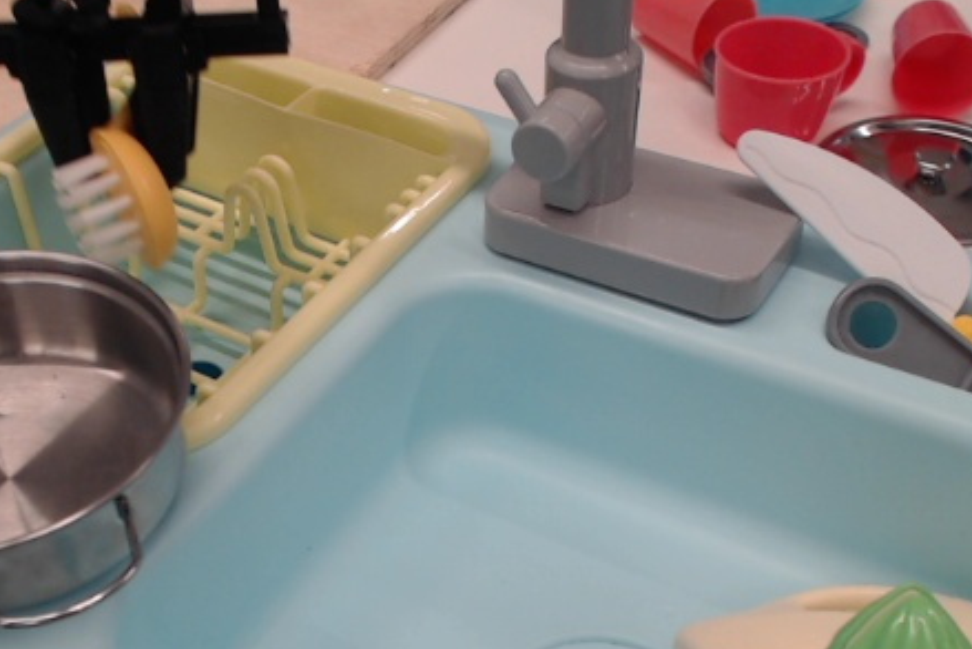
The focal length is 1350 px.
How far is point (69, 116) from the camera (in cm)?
38.6
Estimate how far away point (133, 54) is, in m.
0.377
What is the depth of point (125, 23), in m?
0.380
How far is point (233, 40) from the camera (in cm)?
38.0
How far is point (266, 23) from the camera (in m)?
0.377
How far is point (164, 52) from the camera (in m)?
0.373
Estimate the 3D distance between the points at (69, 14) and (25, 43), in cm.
2.2
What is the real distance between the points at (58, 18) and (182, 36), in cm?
4.0
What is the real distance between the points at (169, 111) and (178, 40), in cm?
2.1
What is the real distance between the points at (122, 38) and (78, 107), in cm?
2.4
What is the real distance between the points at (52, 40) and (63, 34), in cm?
0.5
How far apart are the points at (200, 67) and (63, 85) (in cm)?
4.0
